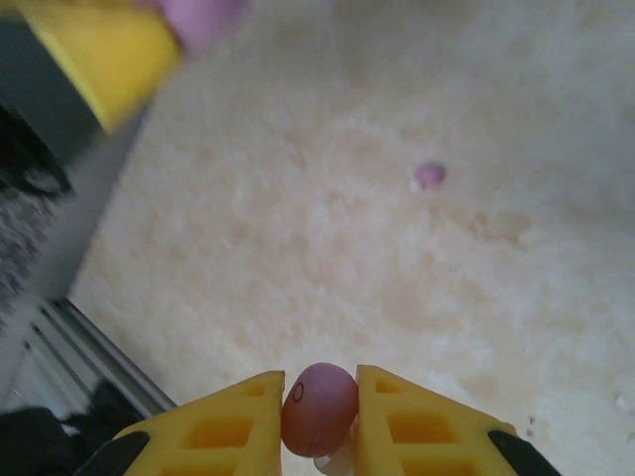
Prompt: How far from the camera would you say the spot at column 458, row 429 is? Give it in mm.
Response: Its depth is about 64 mm.

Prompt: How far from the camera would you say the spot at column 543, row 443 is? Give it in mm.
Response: The depth is 243 mm.

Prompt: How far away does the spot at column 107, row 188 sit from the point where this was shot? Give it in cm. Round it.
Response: Somewhere near 63 cm.

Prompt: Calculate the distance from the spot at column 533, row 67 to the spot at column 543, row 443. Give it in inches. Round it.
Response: 11 in

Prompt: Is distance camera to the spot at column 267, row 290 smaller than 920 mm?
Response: Yes

